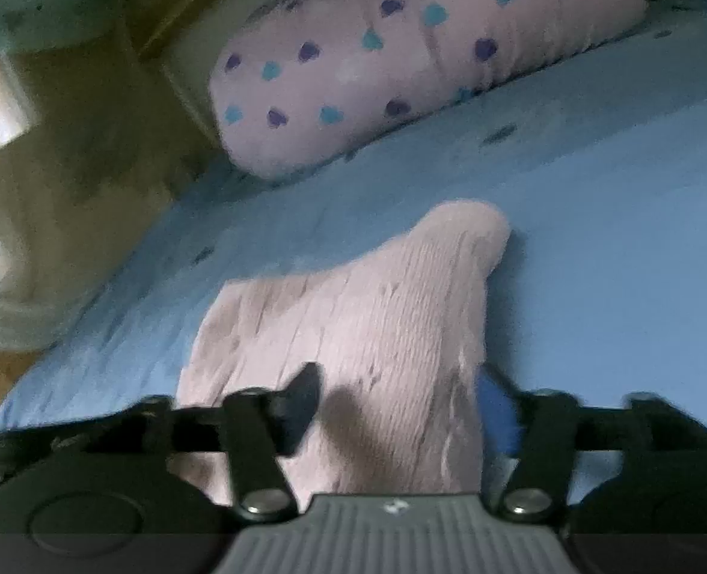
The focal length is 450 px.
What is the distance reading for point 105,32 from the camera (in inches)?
45.81

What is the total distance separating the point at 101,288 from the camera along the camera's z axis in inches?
43.15

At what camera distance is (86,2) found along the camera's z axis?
1002 millimetres

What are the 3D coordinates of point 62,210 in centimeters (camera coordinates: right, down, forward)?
(-79.8, -19.4, 101.6)

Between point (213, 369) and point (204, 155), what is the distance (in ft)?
4.808

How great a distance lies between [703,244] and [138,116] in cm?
153.5

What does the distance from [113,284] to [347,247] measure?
2.914ft

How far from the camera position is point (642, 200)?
0.240 metres

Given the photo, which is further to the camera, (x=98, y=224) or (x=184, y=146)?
(x=184, y=146)

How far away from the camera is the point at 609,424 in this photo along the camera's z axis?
0.249 feet

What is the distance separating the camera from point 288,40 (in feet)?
2.387

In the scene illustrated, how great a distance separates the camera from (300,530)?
0.174 ft

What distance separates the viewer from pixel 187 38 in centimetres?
133.5

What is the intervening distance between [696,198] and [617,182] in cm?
6.7

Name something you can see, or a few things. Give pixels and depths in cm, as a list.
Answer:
- sweater (367,327): 17.4 cm

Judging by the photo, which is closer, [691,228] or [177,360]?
[691,228]

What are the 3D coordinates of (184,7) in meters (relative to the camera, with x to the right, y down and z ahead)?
(-0.563, -0.872, 1.146)
